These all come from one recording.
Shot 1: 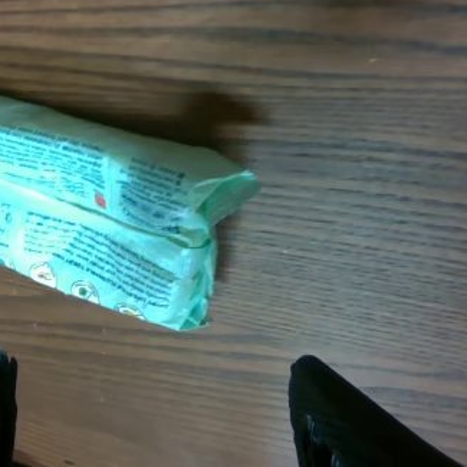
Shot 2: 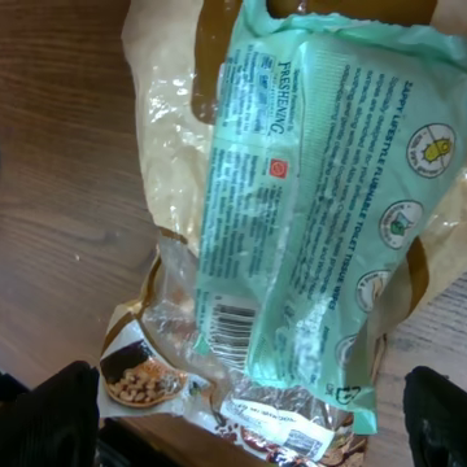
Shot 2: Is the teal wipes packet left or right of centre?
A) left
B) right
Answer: B) right
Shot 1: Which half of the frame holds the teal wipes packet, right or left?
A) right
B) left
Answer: B) left
